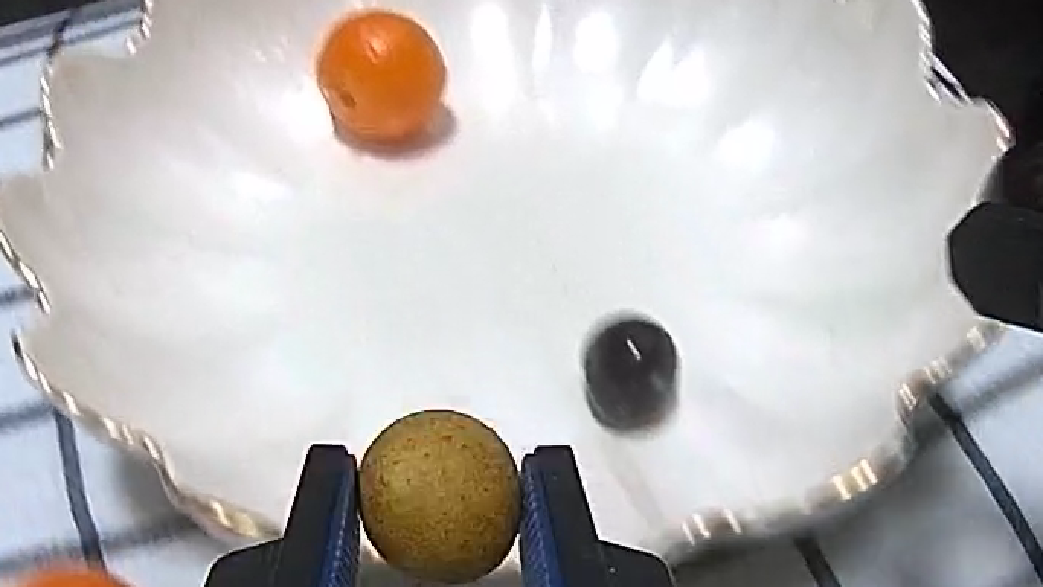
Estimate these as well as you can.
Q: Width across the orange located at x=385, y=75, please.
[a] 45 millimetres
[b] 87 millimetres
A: a
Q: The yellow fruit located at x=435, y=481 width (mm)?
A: 20 millimetres.
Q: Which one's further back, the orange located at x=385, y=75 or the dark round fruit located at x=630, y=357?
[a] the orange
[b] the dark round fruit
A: a
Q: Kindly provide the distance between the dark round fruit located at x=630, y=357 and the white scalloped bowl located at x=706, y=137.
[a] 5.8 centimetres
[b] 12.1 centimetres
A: b
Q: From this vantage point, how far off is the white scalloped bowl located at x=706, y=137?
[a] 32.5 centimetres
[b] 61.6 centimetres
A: a
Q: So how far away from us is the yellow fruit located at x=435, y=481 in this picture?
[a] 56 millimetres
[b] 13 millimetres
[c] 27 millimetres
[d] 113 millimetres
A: d
